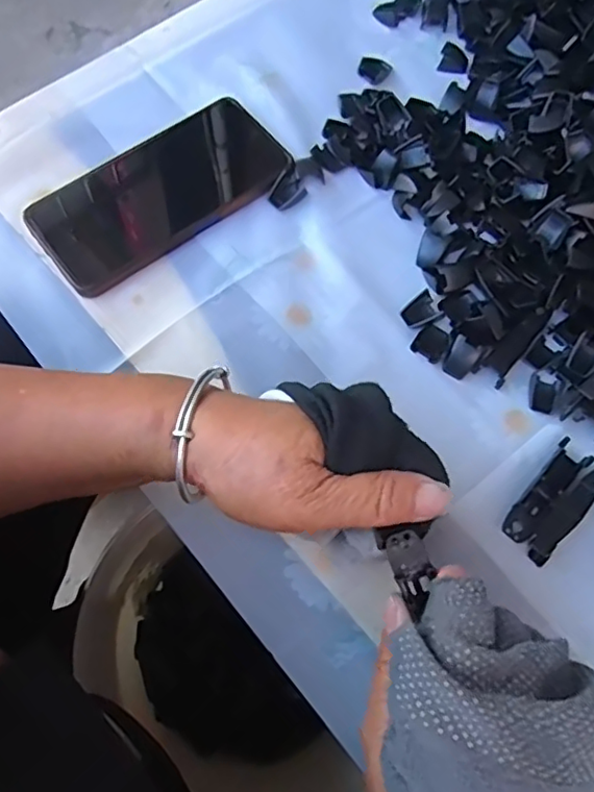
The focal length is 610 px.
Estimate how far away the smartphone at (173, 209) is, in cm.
40.5
